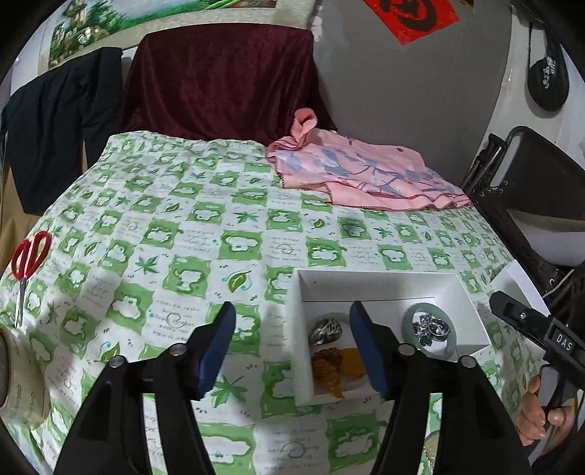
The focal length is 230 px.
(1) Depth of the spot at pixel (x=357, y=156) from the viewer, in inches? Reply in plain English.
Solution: Around 19.2 in.
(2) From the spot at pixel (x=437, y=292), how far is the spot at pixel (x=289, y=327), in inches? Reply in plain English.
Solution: ~6.9 in
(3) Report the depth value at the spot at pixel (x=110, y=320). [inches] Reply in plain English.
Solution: Roughly 5.4 in.
